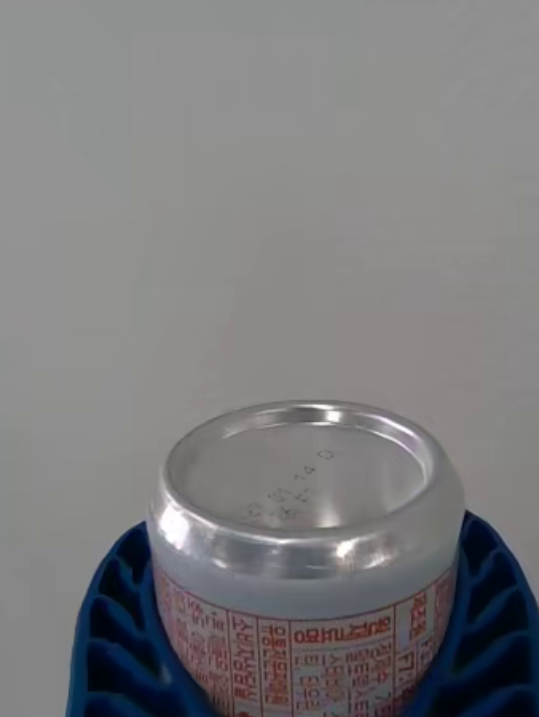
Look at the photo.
**The spot at pixel (163, 113) is how far from the camera? Answer in millimeters.**
181

**What is the depth value of the spot at pixel (66, 225)? Answer in millimeters.**
212

**Guess how far the spot at pixel (501, 485) is from the lens. Answer in millimeters.**
177

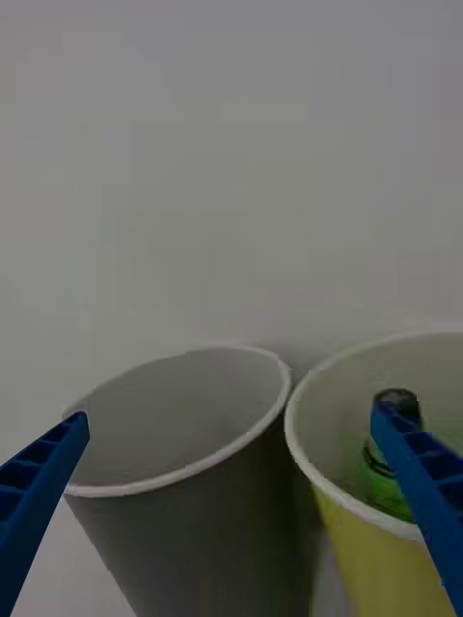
**The spot at pixel (310, 68) is how far from the camera? Answer in millimeters.**
280

**What is the depth value of the spot at pixel (369, 189)? Answer in millimeters.**
286

**Guess how far the spot at pixel (349, 109) is from the lens. Answer in millimeters.**
277

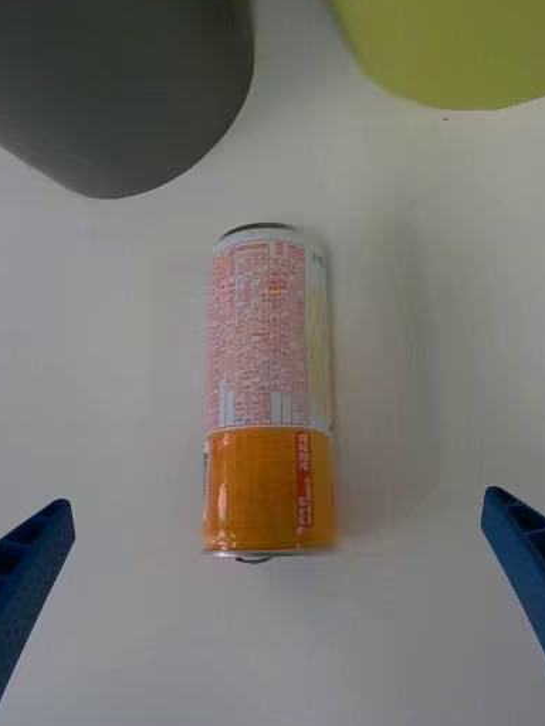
**The spot at pixel (241, 180) is how far from the camera? Answer in millimeters.**
303

**What is the depth value of the spot at pixel (145, 387)? Answer in millimeters.**
291

**Guess how far the spot at pixel (173, 291) is from the lens. Answer in millimeters.**
300

